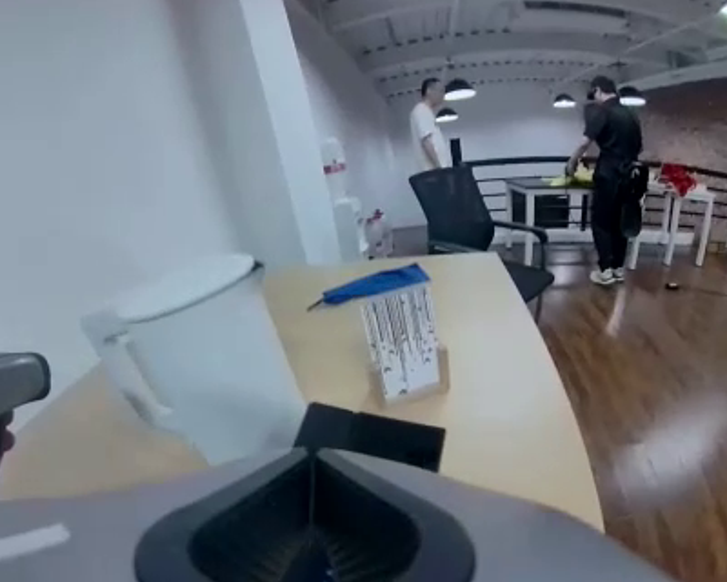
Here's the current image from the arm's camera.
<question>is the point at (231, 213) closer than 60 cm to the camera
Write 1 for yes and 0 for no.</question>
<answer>0</answer>
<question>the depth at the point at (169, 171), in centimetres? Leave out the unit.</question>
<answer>79.4</answer>
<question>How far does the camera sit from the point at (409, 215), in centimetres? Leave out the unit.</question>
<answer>557.8</answer>
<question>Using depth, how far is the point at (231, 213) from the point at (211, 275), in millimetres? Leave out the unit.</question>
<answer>1078</answer>
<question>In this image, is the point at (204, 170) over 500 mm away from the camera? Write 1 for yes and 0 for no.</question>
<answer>1</answer>
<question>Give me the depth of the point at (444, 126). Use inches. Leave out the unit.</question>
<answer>188.7</answer>
